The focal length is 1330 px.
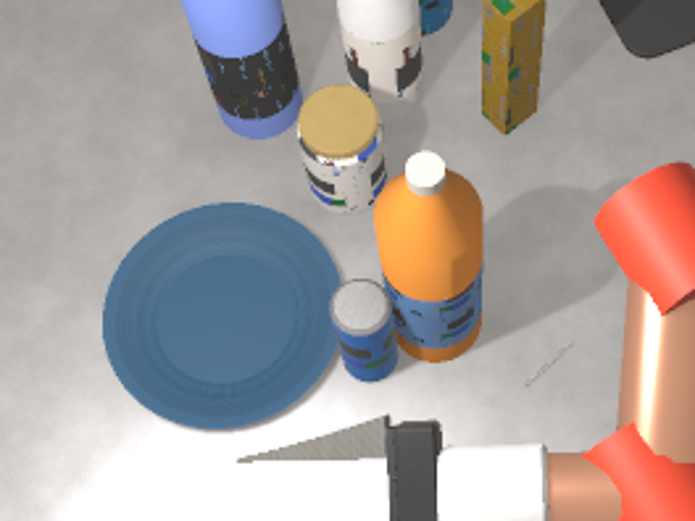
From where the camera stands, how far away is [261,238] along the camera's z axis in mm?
1317

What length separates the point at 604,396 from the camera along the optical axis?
48.55 inches

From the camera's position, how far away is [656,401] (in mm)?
840

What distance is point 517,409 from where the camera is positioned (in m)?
1.235

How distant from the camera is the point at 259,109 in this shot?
132.0cm

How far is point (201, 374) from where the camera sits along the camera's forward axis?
4.173 feet

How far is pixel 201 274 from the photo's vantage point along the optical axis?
131.4cm

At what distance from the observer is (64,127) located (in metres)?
1.400

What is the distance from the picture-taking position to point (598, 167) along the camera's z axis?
4.360 ft
